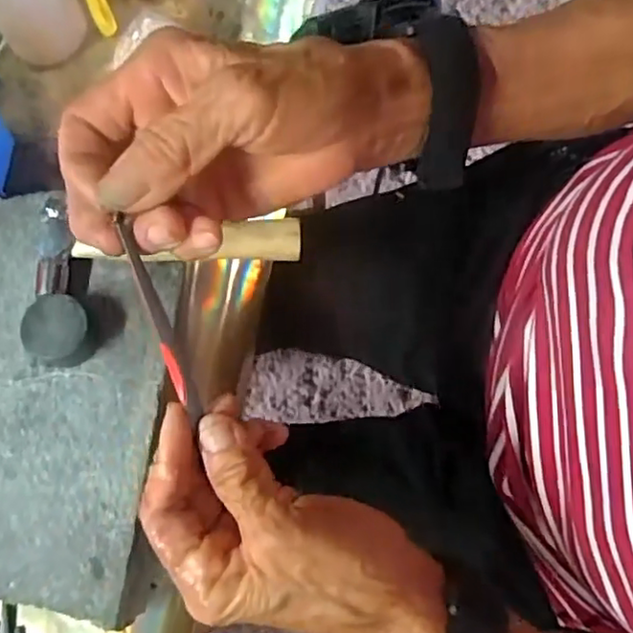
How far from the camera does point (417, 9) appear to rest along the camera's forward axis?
28.0cm

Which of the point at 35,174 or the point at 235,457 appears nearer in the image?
the point at 235,457

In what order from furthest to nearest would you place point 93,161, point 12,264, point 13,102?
point 13,102, point 12,264, point 93,161

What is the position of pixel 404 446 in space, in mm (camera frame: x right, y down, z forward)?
(64, 96, 453)

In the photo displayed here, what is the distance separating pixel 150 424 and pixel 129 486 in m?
0.034

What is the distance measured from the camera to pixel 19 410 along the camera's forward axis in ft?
1.115

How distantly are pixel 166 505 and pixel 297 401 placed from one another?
0.717m

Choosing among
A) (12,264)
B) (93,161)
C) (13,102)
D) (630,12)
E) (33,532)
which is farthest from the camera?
(13,102)

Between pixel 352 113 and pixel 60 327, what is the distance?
19.9 centimetres

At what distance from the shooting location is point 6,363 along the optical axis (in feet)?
1.137

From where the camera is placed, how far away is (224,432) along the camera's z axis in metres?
0.239

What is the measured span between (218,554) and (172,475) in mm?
34

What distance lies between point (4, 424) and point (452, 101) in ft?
0.927

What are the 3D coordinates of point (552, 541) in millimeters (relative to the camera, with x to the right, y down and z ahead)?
(115, 111, 306)

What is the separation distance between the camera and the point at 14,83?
1.510ft

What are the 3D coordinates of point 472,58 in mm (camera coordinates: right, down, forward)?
(62, -102, 262)

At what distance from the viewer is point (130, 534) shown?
1.047 ft

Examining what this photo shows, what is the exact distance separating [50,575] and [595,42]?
0.361 metres

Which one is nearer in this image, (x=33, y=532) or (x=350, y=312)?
(x=33, y=532)

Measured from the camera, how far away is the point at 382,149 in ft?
0.842

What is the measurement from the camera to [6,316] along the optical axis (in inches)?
14.00

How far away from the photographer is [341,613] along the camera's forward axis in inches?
8.37
